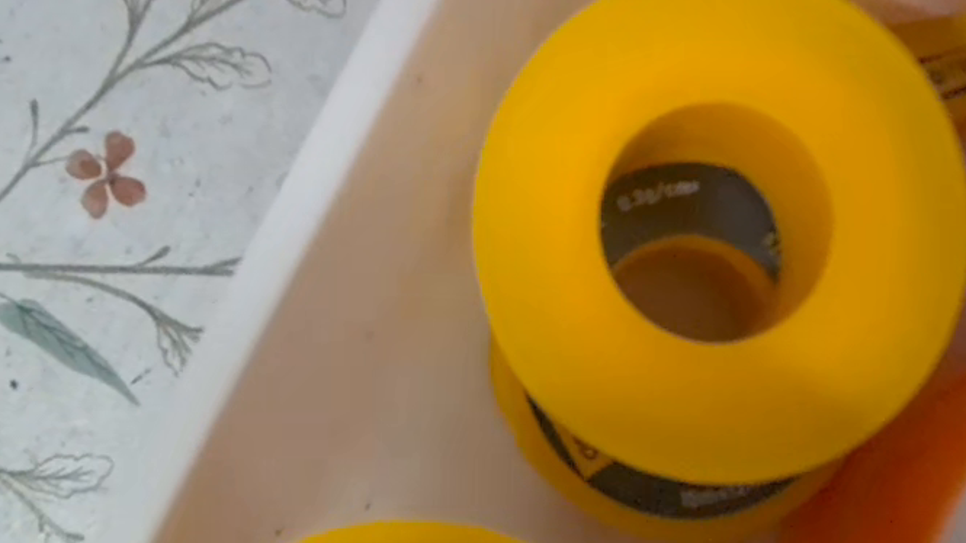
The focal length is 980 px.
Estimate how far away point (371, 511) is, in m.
0.162
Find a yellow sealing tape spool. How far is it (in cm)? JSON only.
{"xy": [727, 127], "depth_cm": 12.3}
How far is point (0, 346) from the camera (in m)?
0.174
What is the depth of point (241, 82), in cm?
17.3
